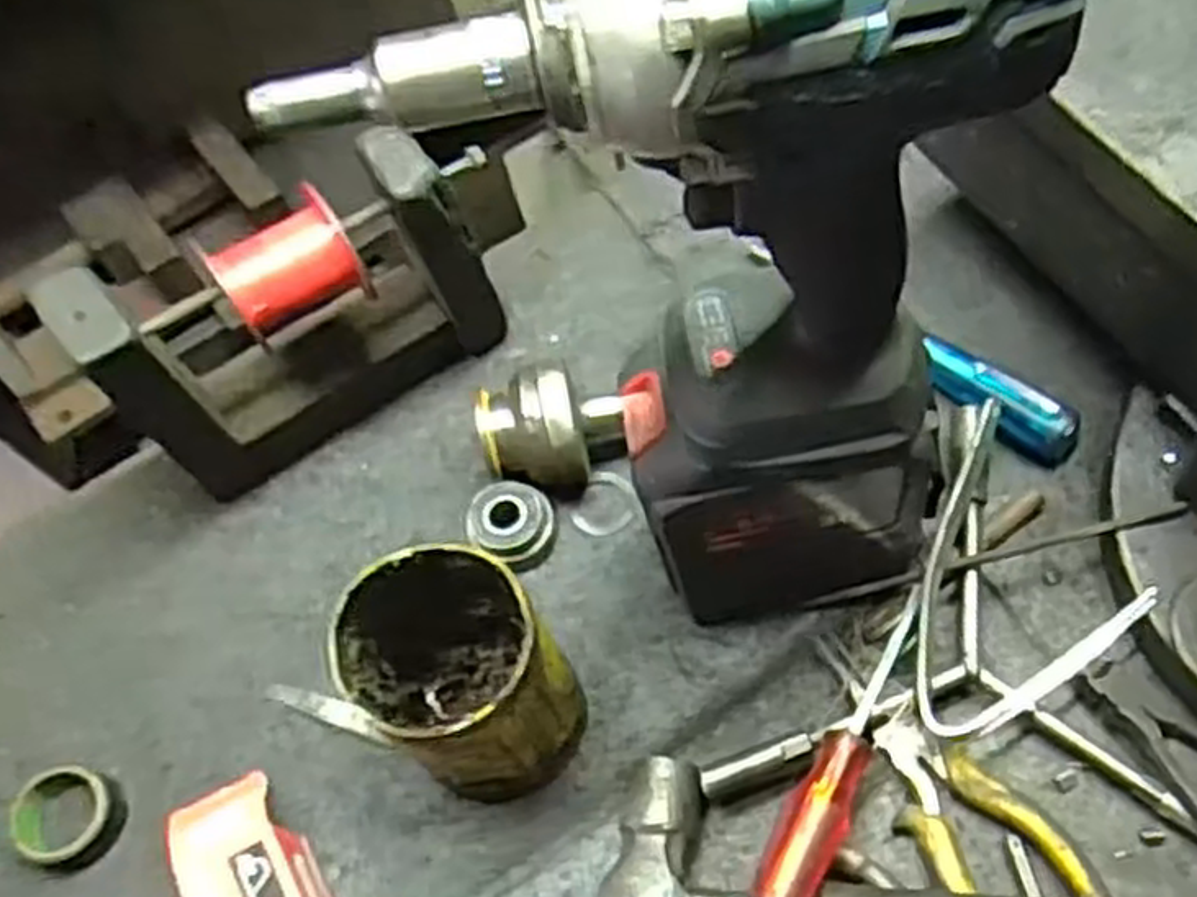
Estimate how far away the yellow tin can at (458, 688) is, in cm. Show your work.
Edge pixels: (363, 570), (562, 770)
Real size ≈ 11.5 cm
Size in the image = √((562 - 363)² + (770 - 570)²) = 282 px
Focal length ≈ 1170 px
Depth = focal length · real size / size in the image = 1170 · 11.5 / 282 = 47.7 cm
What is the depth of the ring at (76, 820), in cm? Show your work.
Edge pixels: (8, 817), (126, 817)
Real size ≈ 5.1 cm
Size in the image = 126 - 8 = 118 px
Depth = focal length · real size / size in the image = 1170 · 5.1 / 118 = 50.6 cm
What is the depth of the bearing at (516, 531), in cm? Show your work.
Edge pixels: (472, 498), (553, 546)
Real size ≈ 4.4 cm
Size in the image = √((553 - 472)² + (546 - 498)²) = 94 px
Depth = focal length · real size / size in the image = 1170 · 4.4 / 94 = 54.8 cm
